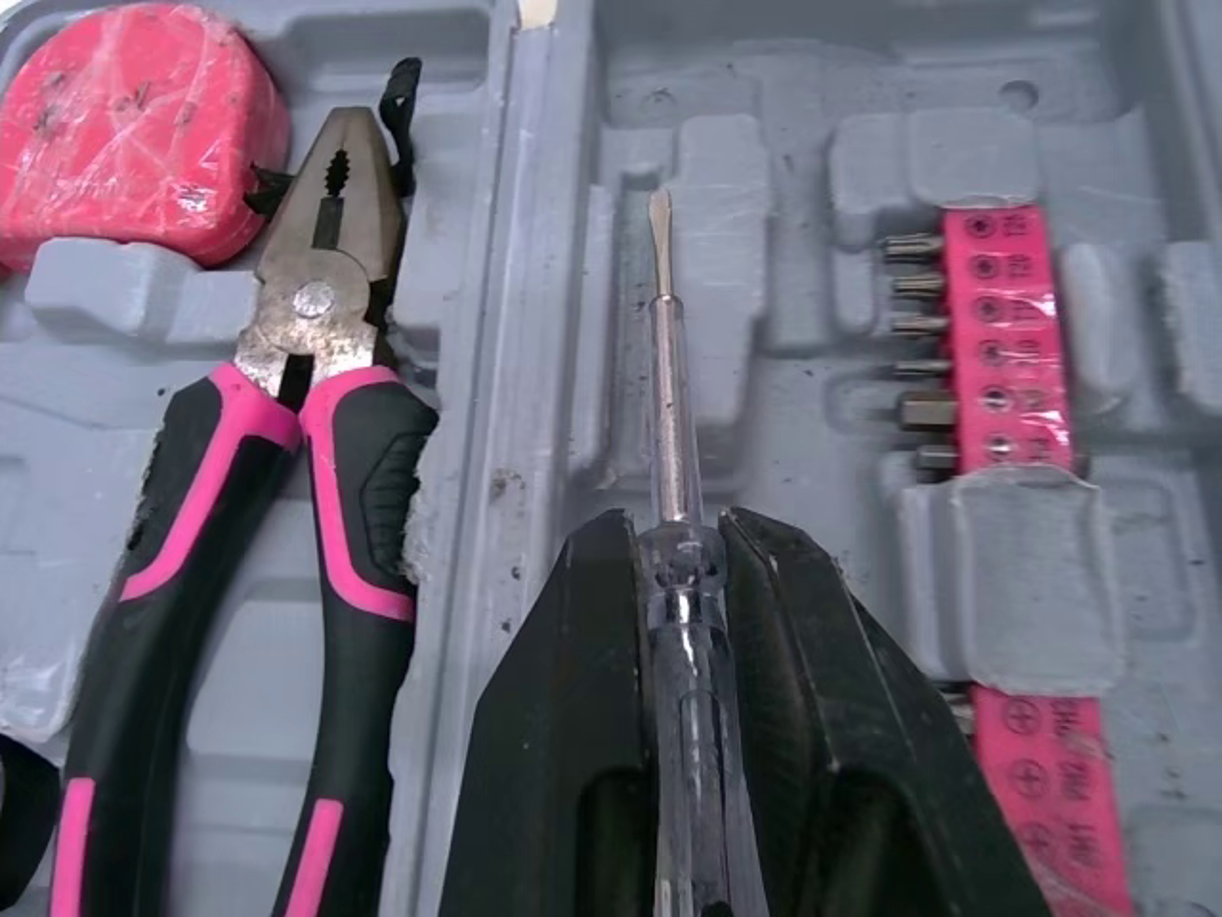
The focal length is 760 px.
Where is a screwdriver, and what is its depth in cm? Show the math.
Position in the image: (707, 803)
Endpoints: (642, 555), (725, 551)
Span in pixels = sqrt((725 - 642)^2 + (555 - 551)^2) = 83 px
Real span ≈ 1.0 cm
Distance = focal length * real span / span in pixels = 760 * 1.0 / 83 = 9.2 cm
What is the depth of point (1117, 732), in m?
0.109
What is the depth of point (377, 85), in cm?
16.2
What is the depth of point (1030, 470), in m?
0.110
